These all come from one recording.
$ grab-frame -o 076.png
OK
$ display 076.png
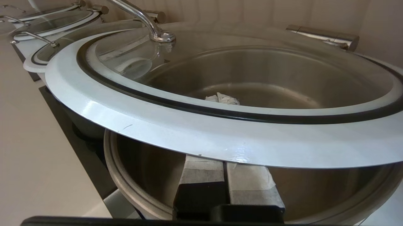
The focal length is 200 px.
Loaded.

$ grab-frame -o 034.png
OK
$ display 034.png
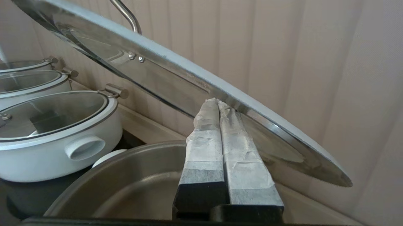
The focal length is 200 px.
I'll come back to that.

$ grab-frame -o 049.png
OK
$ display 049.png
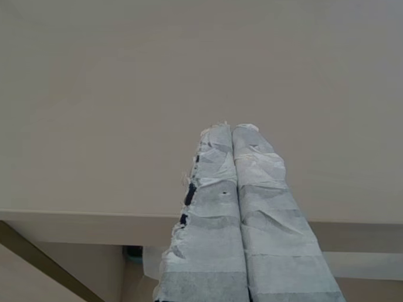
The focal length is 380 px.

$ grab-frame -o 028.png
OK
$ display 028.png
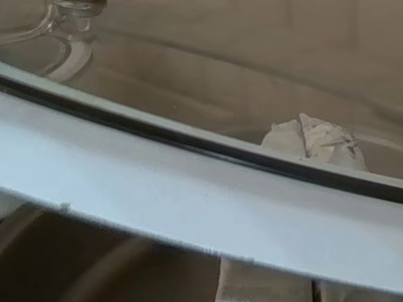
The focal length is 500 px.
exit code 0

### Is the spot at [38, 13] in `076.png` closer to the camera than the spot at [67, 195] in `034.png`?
no

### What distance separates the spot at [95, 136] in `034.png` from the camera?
49 cm

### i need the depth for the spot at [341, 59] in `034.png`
27 cm

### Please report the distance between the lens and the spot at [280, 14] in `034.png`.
30 cm

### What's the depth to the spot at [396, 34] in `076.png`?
28 cm

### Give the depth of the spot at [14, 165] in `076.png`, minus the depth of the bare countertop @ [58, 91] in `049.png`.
9 cm

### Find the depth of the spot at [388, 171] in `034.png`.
28 cm

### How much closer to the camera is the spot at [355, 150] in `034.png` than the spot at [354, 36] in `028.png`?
12 cm

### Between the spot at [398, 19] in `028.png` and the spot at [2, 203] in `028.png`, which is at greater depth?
the spot at [2, 203] in `028.png`

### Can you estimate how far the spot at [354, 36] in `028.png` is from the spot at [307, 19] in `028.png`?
5 cm

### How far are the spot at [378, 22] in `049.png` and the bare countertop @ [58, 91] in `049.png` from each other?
27 cm

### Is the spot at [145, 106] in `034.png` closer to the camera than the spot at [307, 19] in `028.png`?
no

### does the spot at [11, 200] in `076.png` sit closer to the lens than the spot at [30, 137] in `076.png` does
yes

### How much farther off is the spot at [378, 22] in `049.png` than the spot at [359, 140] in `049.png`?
7 cm

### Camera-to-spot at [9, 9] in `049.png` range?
34 cm

